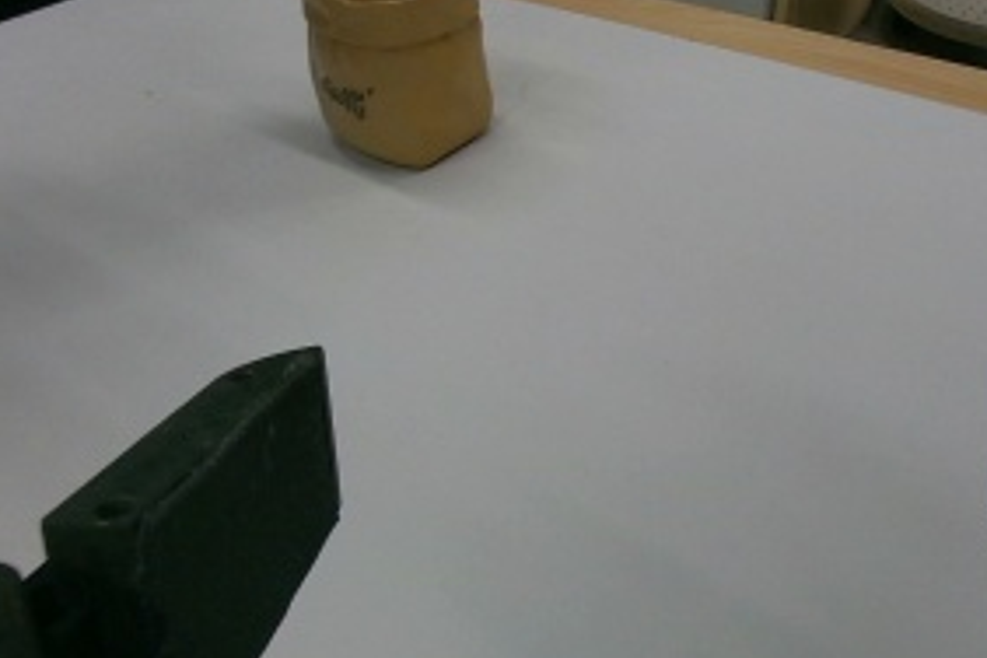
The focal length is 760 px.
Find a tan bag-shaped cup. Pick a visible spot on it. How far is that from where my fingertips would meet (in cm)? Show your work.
Where the fingertips would meet: at (656, 376), depth: about 11.2 cm
Tan bag-shaped cup: at (400, 78), depth: about 31.9 cm
Ahead = object depth - fingertip depth = 31.9 - 11.2 = 20.7 cm
Right of the fingertips: about -9.1 cm
Down from the fingertips: about -11.3 cm
Distance = sqrt(ahead^2 + right^2 + down^2) = sqrt(20.7^2 + (-9.1)^2 + (-11.3)^2) = 25.3 cm
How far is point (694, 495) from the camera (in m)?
0.219
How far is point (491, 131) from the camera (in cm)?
37.4
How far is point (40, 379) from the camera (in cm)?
26.1
